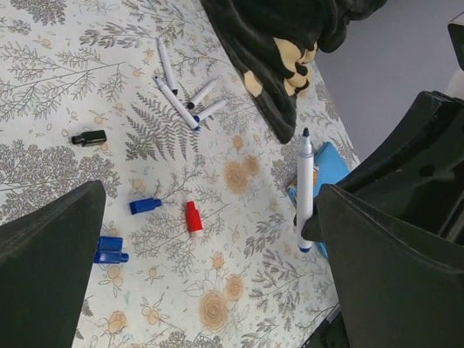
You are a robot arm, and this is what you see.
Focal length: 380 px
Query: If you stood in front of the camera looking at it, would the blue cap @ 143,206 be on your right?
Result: Yes
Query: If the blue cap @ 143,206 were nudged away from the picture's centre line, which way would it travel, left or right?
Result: Left
